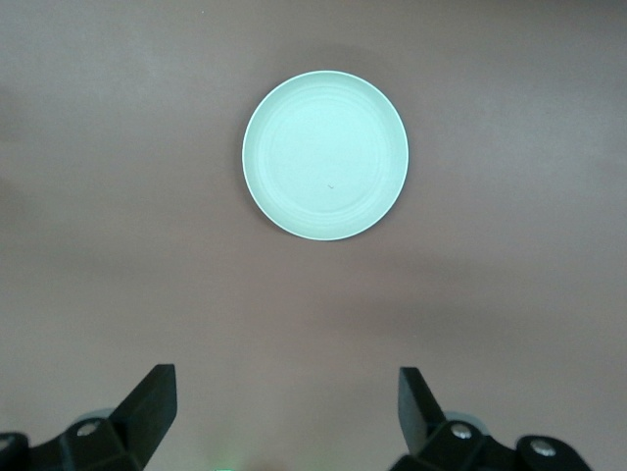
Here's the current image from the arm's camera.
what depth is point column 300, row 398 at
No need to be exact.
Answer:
62 centimeters.
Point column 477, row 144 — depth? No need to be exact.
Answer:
55 centimeters.
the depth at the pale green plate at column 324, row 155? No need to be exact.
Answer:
53 centimeters.
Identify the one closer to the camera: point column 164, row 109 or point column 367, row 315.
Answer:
Point column 164, row 109.
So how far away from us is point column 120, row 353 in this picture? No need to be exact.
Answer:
59 centimeters.
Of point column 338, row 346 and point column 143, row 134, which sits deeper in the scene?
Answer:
Point column 338, row 346.
